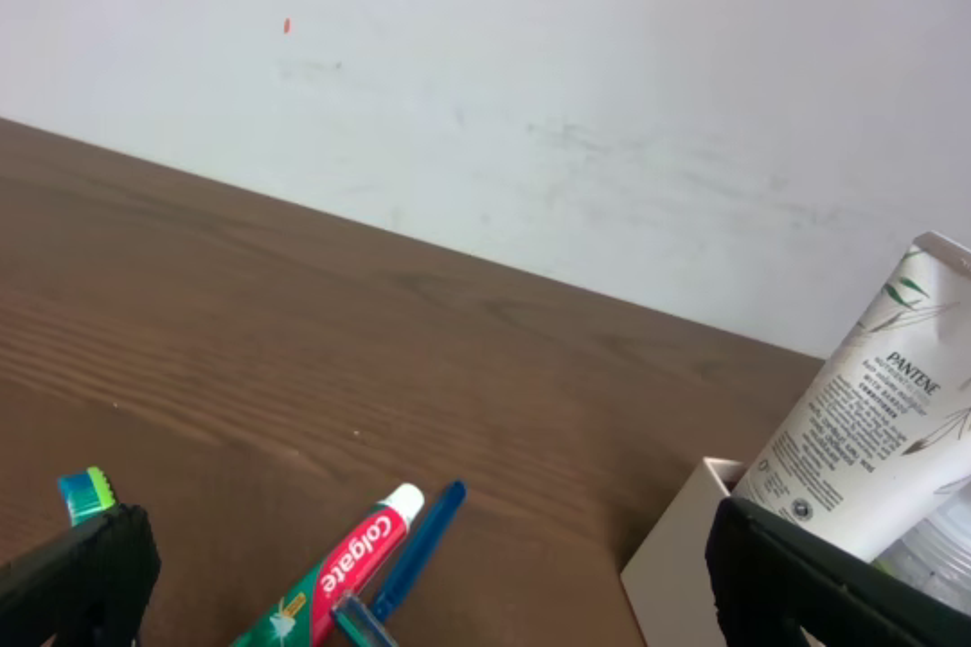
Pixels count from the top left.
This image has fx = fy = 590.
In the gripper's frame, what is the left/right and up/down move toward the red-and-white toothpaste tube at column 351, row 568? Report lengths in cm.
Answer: Left by 2.9 centimetres, then down by 13.8 centimetres.
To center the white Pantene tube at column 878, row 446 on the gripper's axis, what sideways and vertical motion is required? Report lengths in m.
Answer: Right by 0.162 metres, then down by 0.055 metres.
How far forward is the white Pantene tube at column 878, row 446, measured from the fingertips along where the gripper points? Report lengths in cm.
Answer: 9.3 centimetres.
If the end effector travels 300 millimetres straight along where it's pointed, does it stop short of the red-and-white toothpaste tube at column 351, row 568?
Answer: No.
